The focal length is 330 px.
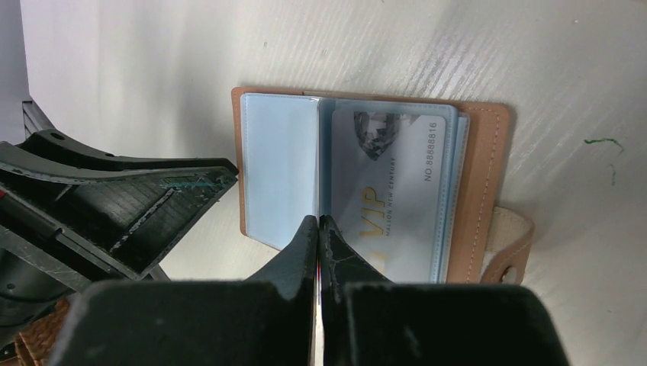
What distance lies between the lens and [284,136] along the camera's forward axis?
184 millimetres

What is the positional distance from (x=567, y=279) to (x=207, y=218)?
0.783 ft

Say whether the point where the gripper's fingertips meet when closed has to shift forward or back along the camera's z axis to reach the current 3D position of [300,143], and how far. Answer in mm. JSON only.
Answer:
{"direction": "forward", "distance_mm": 29}

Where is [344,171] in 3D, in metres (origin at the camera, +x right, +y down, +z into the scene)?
(0.011, -0.006, 0.164)

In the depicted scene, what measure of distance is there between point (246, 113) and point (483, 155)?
0.134m

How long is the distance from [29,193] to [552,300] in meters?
0.250

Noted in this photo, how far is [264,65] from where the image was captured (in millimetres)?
197

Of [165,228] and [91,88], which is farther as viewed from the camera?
[91,88]

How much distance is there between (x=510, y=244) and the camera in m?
0.132

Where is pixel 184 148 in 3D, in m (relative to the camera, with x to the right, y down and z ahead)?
(-0.113, -0.030, 0.270)

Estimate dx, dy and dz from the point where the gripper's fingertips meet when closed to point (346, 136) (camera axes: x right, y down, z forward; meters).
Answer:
(0.013, -0.040, 0.009)

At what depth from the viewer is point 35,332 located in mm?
612

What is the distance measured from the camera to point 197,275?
0.999ft

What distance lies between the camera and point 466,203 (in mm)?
136

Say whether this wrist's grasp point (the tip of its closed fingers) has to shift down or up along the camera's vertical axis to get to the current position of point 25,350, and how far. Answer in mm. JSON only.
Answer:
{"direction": "down", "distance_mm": 299}

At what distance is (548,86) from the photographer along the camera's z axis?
11.7 cm

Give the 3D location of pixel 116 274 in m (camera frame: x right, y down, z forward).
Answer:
(-0.117, 0.052, 0.187)

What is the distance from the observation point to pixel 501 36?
12.2cm

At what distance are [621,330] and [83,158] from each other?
277 mm

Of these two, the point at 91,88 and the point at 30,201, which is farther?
the point at 91,88

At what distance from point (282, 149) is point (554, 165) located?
0.128 m

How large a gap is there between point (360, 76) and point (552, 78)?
0.079m

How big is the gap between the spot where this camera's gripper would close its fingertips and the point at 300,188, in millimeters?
41

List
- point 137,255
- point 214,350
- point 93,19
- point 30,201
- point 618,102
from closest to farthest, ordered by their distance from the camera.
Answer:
point 214,350
point 618,102
point 30,201
point 137,255
point 93,19

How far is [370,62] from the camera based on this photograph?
0.156m

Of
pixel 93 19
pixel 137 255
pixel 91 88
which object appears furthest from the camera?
pixel 91 88

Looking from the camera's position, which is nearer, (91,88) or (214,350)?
(214,350)
